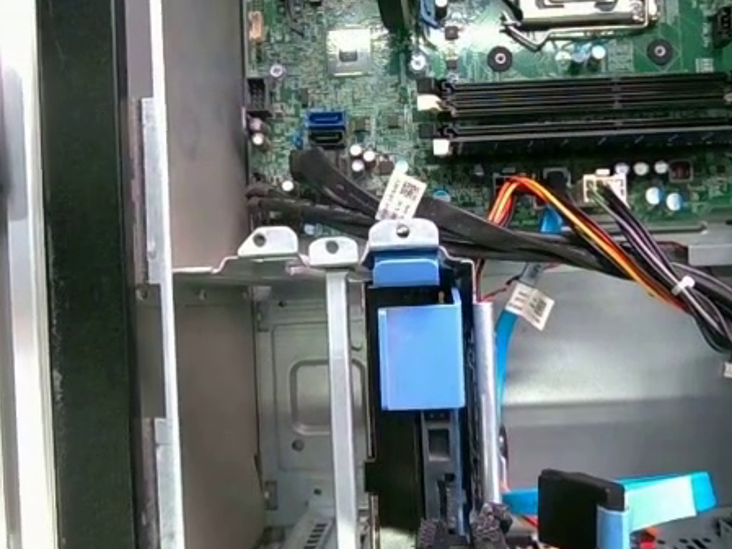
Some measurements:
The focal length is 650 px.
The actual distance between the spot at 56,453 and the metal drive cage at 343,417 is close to 6.7 cm.
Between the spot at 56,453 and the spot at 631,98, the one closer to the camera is the spot at 56,453.
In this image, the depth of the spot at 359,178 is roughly 30.5 cm.
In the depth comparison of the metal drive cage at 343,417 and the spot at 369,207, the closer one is the metal drive cage at 343,417.
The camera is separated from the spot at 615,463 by 30.6 cm.
